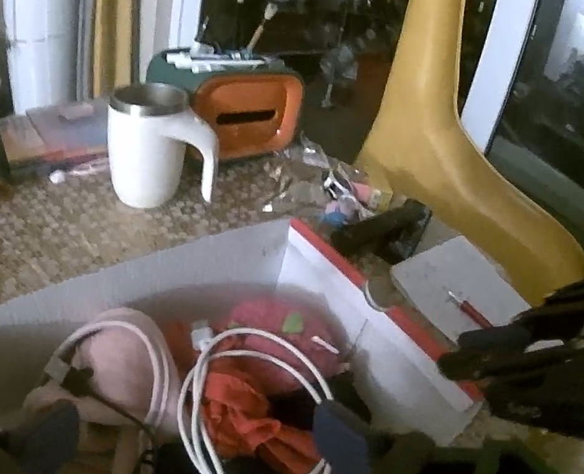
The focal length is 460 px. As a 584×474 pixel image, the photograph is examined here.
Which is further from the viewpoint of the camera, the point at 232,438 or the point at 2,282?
the point at 2,282

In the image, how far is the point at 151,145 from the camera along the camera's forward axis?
0.48 meters

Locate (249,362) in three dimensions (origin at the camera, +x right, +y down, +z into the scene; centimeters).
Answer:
(-2.7, 8.3, 29.9)

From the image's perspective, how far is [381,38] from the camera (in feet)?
9.95

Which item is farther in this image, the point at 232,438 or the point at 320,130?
the point at 320,130

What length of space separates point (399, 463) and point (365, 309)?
0.845 ft

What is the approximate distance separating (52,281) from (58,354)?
170 millimetres

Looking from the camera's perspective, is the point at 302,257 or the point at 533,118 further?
the point at 533,118

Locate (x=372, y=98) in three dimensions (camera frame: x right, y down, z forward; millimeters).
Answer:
(519, -863, 2773)

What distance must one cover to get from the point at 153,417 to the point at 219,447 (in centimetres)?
4.4

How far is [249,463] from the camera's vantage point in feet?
0.82

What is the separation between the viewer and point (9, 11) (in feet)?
4.50

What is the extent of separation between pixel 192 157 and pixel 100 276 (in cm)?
36.2

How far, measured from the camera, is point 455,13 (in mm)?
879

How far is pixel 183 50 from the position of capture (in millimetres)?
606

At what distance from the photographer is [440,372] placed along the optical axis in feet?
0.93

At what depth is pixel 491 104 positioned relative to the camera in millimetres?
1102
